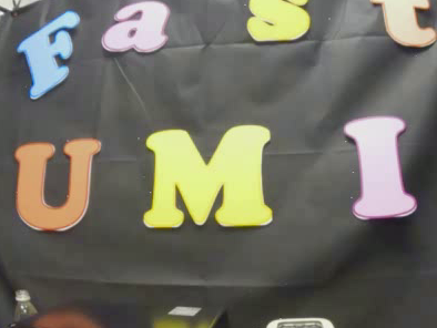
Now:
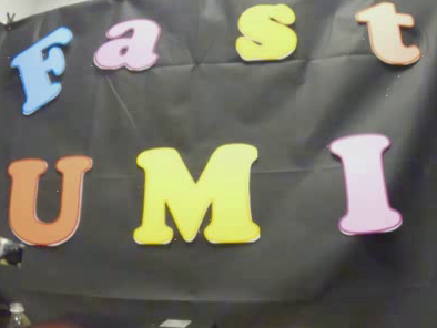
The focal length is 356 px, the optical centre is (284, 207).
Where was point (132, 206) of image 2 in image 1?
[142, 189]
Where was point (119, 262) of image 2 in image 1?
[128, 246]
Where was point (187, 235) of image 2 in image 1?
[198, 218]
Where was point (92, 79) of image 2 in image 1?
[100, 61]
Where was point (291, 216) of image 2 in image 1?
[304, 199]
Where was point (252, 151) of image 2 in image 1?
[264, 133]
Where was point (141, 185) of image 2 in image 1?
[151, 168]
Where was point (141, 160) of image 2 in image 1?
[150, 142]
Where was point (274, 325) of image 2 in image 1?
[286, 311]
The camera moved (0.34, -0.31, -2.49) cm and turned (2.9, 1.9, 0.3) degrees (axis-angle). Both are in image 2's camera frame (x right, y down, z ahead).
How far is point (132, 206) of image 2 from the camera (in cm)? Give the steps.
Match in image 1: (142, 189)
Lens distortion: too large to triangulate
Depth by eye ≈ 95.3 cm
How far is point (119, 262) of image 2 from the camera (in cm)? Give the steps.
Match in image 1: (128, 246)
Lens distortion: too large to triangulate
Depth by eye ≈ 92.7 cm
